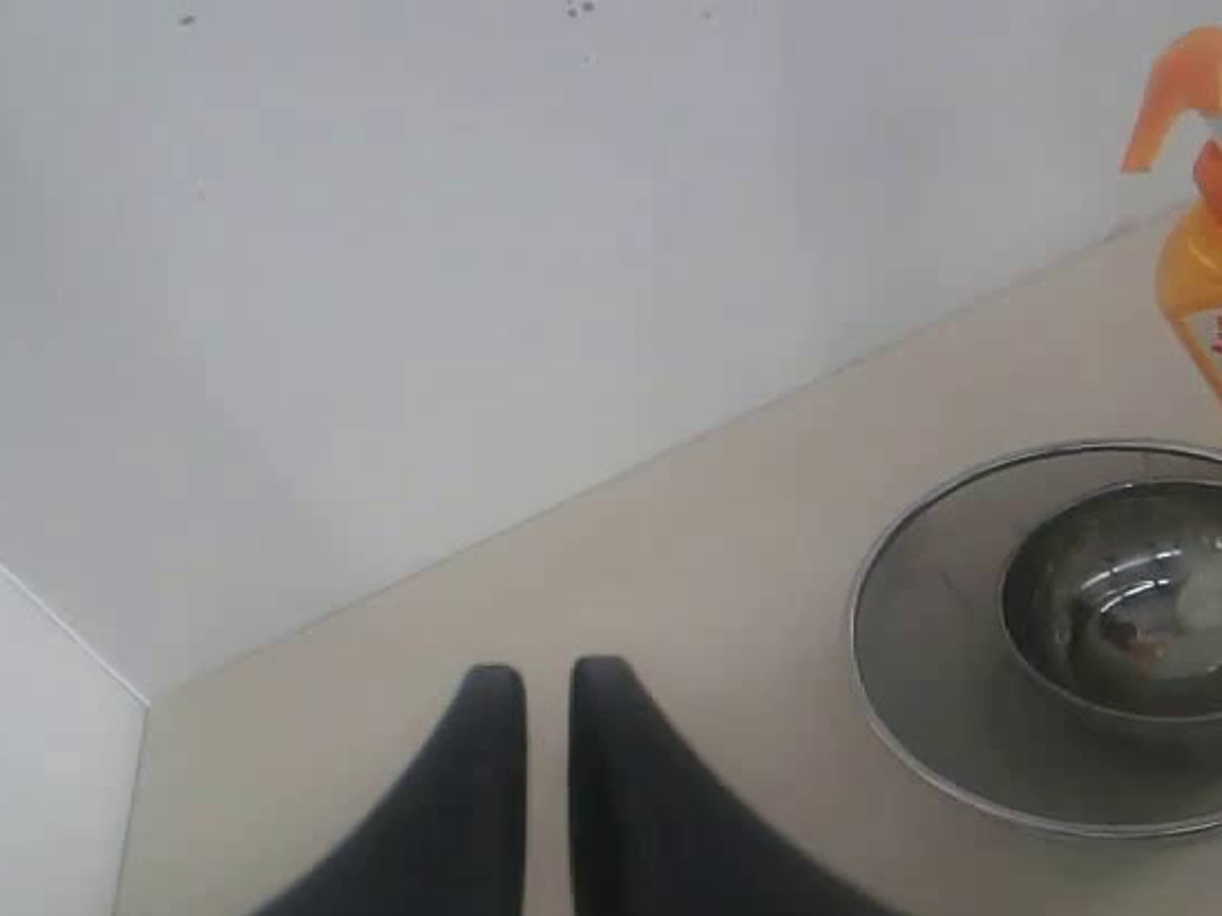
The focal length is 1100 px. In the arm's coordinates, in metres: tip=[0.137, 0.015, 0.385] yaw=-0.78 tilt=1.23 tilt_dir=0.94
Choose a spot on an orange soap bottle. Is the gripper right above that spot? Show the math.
Orange soap bottle: at (1216, 249)
Where the gripper would land: below the image
Error right in the image: about 0.190 m
Error up in the image: about 0.303 m
Image right, in the arm's axes = (cos(yaw), sin(yaw)) = (cos(-0.78), sin(-0.78)) = (0.711, -0.703)
Image up, in the arm's axes = (-sin(yaw), cos(yaw)) = (0.703, 0.711)
Move = error right * image right + error up * image up = 0.190 * (0.711, -0.703) + 0.303 * (0.703, 0.711) = (0.348, 0.082) m
Goal = tip + move = (0.137, 0.015) + (0.348, 0.082) = (0.485, 0.097) m
Distance to move = sqrt(0.348^2 + 0.082^2) = 0.358 m
Lined up (within 0.02 m)? 0.358 >= 0.02, so no
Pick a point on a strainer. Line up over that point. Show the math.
Strainer: at (1100, 675)
Where the gripper would land: below the image
Error right in the image: about 0.112 m
Error up in the image: about 0.239 m
Image right, in the arm's axes = (cos(yaw), sin(yaw)) = (cos(-0.78), sin(-0.78)) = (0.711, -0.703)
Image up, in the arm's axes = (-sin(yaw), cos(yaw)) = (0.703, 0.711)
Move = error right * image right + error up * image up = 0.112 * (0.711, -0.703) + 0.239 * (0.703, 0.711) = (0.248, 0.091) m
Goal = tip + move = (0.137, 0.015) + (0.248, 0.091) = (0.385, 0.106) m
Distance to move = sqrt(0.248^2 + 0.091^2) = 0.264 m
Lined up before moving (within 0.02 m)? 0.264 >= 0.02, so no
